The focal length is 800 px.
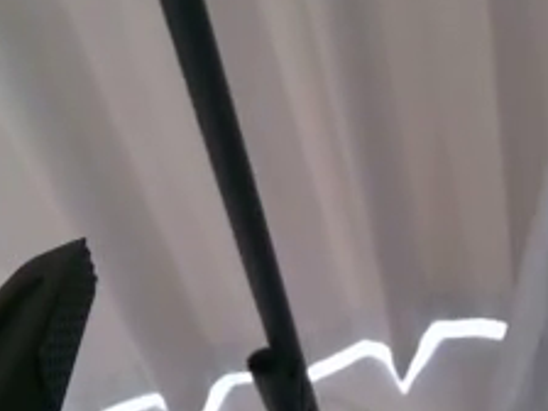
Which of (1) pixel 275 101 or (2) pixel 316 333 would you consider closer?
(1) pixel 275 101

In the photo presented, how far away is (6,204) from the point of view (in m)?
1.21

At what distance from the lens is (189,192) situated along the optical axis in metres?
1.27

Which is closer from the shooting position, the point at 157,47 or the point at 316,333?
the point at 157,47

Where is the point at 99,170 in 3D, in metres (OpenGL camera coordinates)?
(-0.254, 0.049, -1.205)

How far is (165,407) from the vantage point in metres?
1.42

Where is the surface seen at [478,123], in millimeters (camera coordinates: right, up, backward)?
(304, 120, -1176)

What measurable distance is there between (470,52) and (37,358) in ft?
3.39

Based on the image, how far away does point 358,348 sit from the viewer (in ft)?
4.81

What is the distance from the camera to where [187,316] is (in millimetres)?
1421

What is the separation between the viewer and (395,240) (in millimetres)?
1279

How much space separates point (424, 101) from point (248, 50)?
25.8 centimetres

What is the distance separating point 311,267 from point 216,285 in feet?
0.56

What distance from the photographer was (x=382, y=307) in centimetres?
134.7

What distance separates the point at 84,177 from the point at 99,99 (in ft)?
0.38

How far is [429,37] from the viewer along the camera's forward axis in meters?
1.09

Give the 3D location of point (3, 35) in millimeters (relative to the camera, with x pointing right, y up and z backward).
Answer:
(-336, 211, -1053)

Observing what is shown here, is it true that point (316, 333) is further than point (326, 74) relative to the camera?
Yes

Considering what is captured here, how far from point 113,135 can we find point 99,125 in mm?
28

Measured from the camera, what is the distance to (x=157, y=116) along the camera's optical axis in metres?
1.19

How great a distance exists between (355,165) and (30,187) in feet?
1.54
